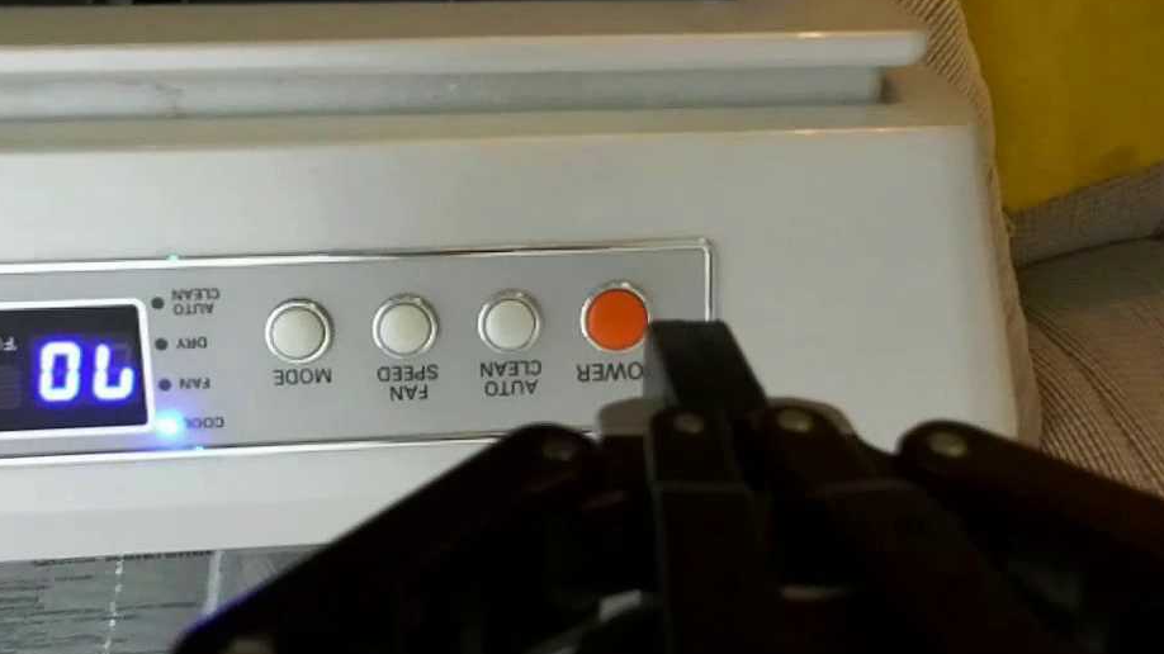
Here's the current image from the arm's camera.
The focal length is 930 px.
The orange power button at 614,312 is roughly 1.6 centimeters across.
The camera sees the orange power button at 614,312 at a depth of 23.3 centimeters.
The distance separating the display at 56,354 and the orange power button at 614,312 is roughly 13.5 centimeters.
